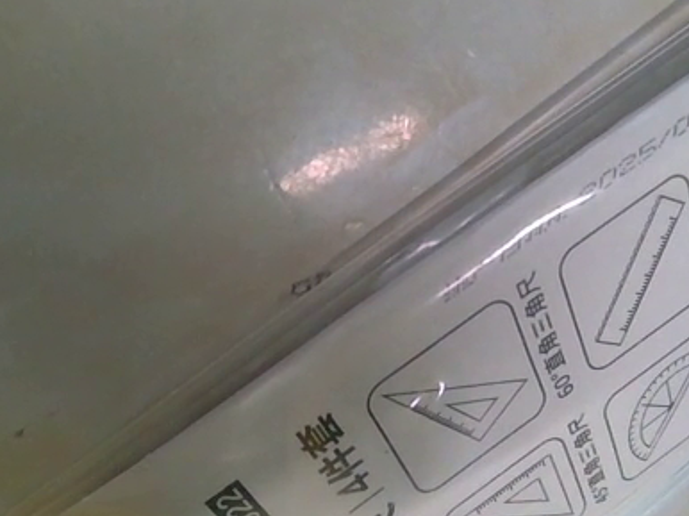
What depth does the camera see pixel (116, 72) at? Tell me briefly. Depth: 2.4 inches.
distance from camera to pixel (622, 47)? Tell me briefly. Somewhere near 3.4 inches.
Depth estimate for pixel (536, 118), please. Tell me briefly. Around 3.3 inches.
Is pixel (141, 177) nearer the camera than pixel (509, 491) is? yes
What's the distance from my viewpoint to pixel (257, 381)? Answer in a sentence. I'd estimate 3.1 inches.
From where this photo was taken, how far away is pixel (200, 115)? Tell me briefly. About 2.5 inches.
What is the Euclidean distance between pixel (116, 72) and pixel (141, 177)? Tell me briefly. 0.4 inches or so.
